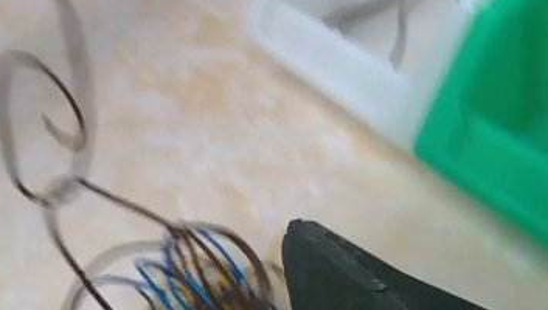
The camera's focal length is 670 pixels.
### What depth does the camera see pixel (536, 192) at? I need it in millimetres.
265

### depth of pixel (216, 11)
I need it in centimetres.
43.2

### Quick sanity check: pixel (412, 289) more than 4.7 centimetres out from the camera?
yes

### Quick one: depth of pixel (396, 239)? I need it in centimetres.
31.0

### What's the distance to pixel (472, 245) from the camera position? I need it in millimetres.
301

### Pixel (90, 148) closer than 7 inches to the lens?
no

